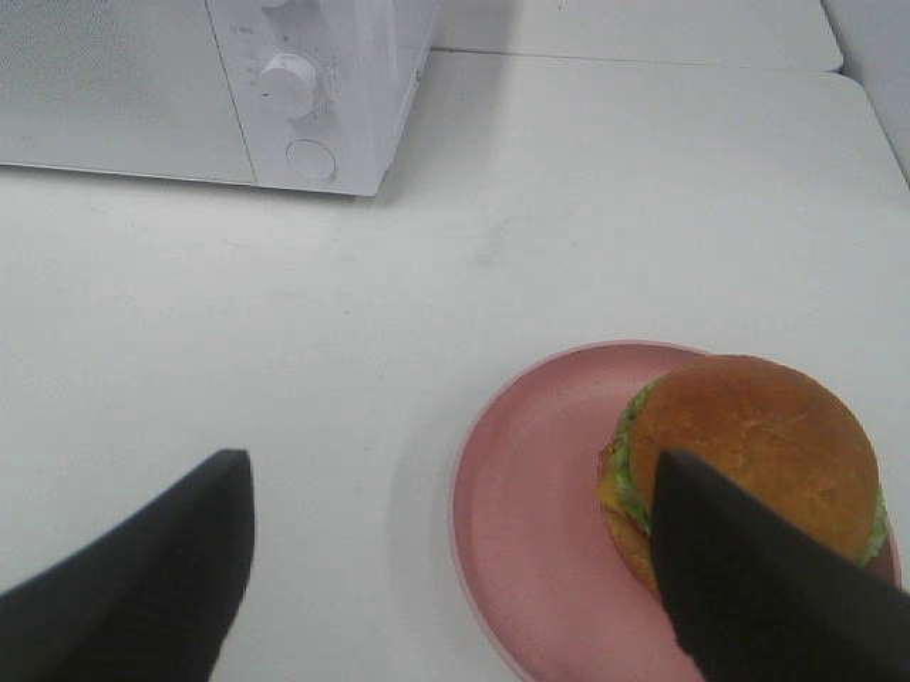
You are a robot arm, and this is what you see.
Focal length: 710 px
[request] Where is the burger located at [748, 448] left-right relative to the gripper fingers, and how far? A rough figure will do.
[reply] 0.12 m right
[request] How much should the claw move across and up or down to aim at the pink plate located at [533, 499]? A rough figure will do.
[reply] 0.05 m right; 0.15 m down
[request] Tool tip moves 0.076 m along its heading. Still short of the burger located at [748, 448] afterwards? Reply YES or NO.
[reply] YES
[request] What is the depth gap between the gripper fingertips and the pink plate located at [533, 499], along the approach direction only? A rough figure will do.
[reply] ~0.21 m
